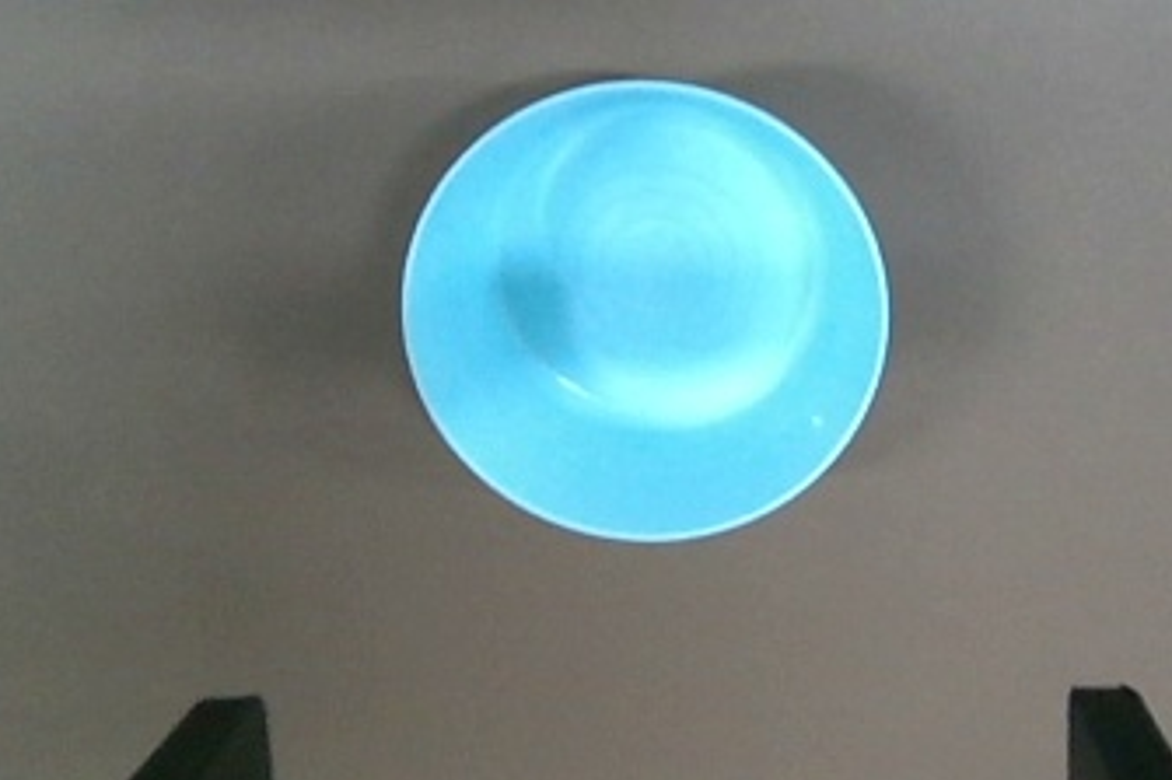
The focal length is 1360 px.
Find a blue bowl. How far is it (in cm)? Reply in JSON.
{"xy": [648, 306], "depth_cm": 38.1}
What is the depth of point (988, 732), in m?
0.417
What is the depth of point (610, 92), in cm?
33.0
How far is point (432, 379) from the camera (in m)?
0.348
